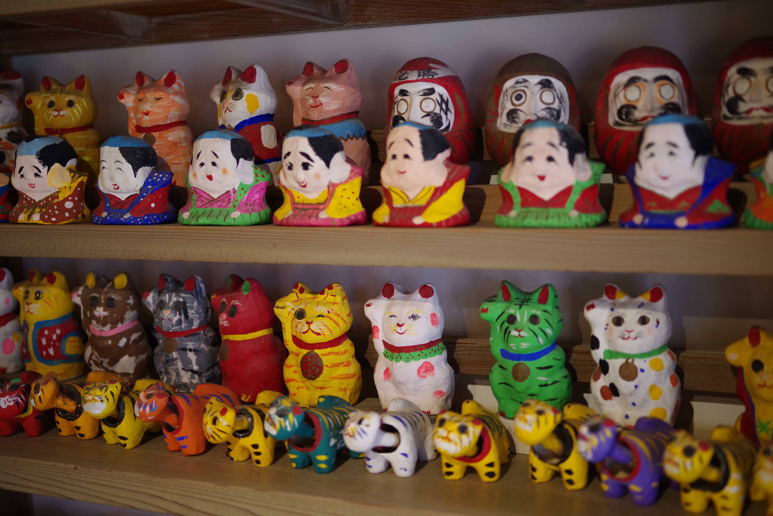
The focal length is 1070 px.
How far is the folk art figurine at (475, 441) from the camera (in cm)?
92.1
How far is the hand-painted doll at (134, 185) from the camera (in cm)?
112.1
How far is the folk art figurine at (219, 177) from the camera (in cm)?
107.1
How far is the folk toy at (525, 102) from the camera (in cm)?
104.6
